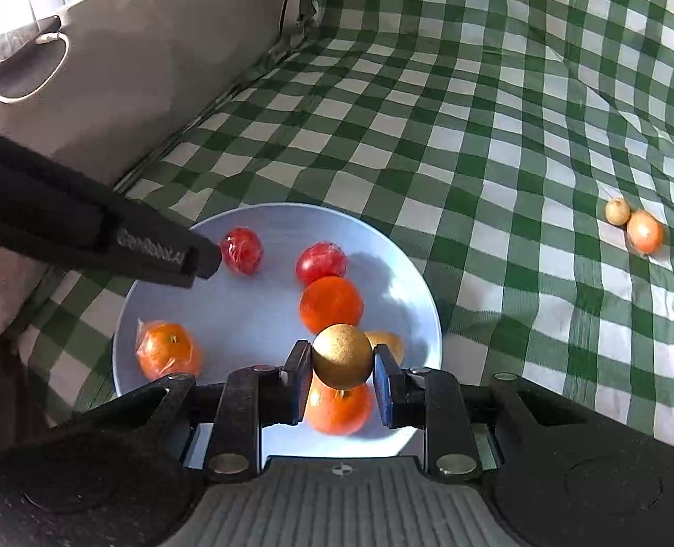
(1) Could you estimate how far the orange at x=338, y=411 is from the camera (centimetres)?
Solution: 18.8cm
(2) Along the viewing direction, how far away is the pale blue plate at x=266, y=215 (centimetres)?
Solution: 26.8cm
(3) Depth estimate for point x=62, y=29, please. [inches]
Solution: 8.3in
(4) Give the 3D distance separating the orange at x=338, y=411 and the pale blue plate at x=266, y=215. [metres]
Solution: 0.145m
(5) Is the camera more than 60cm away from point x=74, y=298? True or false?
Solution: false
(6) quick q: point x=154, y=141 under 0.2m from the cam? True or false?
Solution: false
